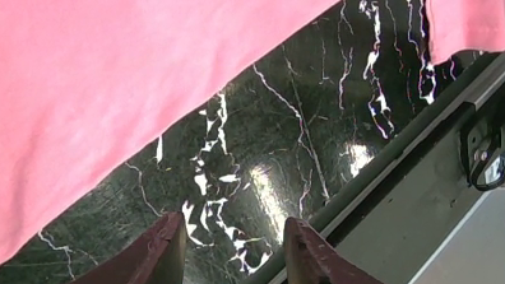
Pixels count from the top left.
- How far must I translate sideways so my jaws align with the pink cloth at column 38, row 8?
a. right 0.083 meters
b. left 0.083 meters
- b
- How far must the jaws travel forward to reach the level of the pink cloth?
a. 0.903 meters
b. 0.100 meters
c. 0.434 meters
d. 0.208 meters
- b
